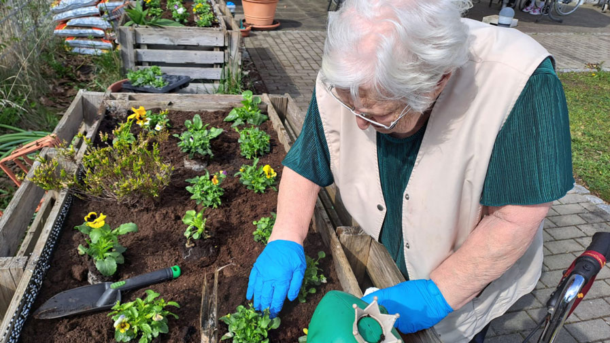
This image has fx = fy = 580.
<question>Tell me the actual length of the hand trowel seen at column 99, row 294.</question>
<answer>Approximately 0.302 m.</answer>
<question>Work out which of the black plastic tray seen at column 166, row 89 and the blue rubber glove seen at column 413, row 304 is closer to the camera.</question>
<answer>The blue rubber glove.</answer>
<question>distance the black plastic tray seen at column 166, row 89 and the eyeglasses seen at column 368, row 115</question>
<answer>Approximately 1.506 m.</answer>
